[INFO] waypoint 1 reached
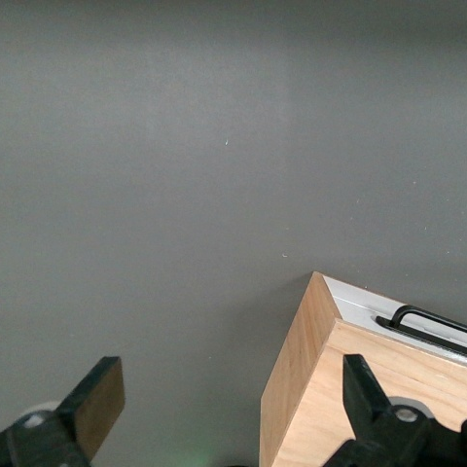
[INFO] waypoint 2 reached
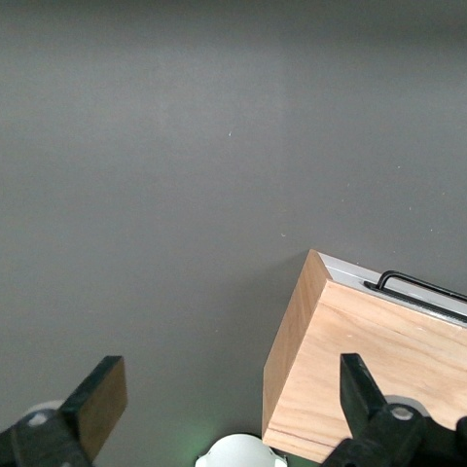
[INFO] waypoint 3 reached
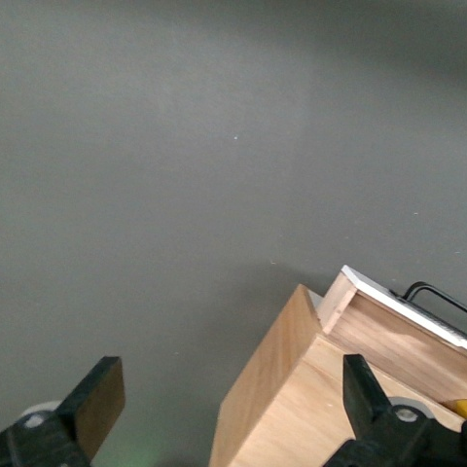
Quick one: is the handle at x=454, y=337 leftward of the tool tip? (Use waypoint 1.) No
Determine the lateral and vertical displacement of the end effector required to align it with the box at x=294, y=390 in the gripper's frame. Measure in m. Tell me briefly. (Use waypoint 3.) About 0.050 meters to the right and 0.131 meters down.
